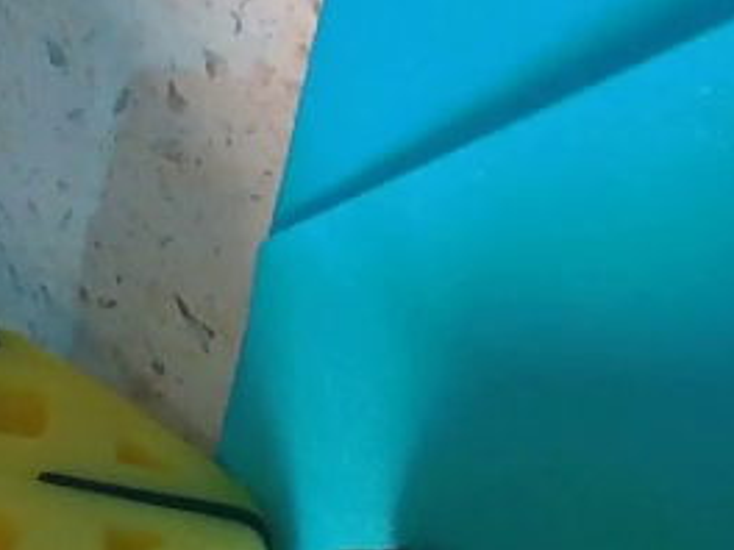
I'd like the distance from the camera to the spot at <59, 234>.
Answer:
~126 millimeters
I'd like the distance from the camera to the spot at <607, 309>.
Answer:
~73 millimeters
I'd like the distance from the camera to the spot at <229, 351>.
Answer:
~109 millimeters
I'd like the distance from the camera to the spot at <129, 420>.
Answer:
~111 millimeters
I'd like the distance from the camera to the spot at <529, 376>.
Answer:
~79 millimeters
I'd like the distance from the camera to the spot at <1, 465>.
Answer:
~98 millimeters
